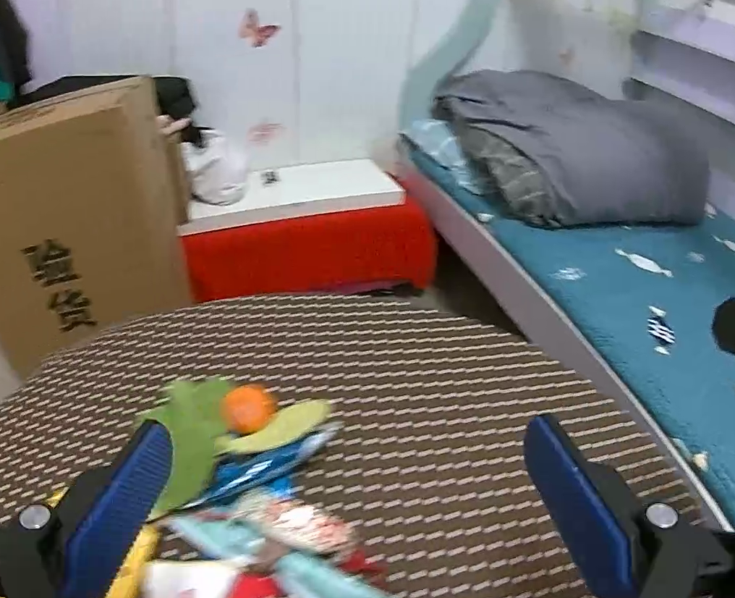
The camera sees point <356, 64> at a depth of 4.3ft.
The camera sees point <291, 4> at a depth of 3.7ft.
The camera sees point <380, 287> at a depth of 4.7ft.
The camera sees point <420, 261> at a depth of 4.7ft.
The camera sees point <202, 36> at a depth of 3.6ft.
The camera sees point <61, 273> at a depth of 2.3ft.
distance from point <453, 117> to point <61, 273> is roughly 3.9ft
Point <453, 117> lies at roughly 4.3ft from the camera.
